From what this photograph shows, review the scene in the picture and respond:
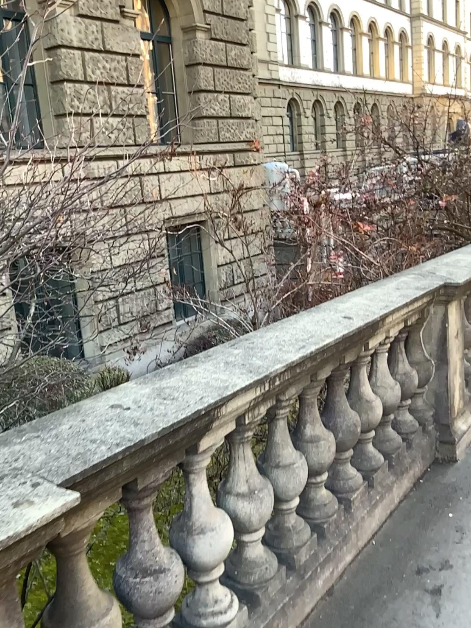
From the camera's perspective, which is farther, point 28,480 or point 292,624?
point 292,624

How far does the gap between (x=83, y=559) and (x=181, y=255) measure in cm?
309

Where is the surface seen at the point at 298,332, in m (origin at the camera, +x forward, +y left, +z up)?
(2.41, -0.23, -0.07)

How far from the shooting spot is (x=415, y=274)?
3.44 meters

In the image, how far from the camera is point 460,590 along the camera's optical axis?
2586mm

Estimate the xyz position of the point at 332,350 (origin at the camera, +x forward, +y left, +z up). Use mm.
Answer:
(2485, -367, -140)

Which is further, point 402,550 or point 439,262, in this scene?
point 439,262

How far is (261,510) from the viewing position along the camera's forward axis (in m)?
2.38

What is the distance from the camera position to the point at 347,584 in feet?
8.76

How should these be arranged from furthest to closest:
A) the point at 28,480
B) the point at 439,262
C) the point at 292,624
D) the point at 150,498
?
the point at 439,262 > the point at 292,624 > the point at 150,498 > the point at 28,480

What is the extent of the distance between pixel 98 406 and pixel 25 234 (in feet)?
1.76

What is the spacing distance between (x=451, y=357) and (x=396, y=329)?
2.18 feet

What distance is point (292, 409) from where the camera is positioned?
2438 millimetres

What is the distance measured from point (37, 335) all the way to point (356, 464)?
1.53 meters

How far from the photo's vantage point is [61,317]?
2206 millimetres

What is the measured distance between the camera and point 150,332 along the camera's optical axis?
2.67 meters

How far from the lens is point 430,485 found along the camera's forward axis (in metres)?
3.45

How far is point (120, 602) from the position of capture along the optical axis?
183cm

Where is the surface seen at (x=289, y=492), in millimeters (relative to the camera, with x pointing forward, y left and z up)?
(2487, -203, -674)

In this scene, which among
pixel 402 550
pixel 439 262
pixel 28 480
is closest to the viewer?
pixel 28 480

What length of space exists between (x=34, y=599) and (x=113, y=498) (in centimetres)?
89

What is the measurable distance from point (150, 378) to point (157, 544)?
0.47 meters
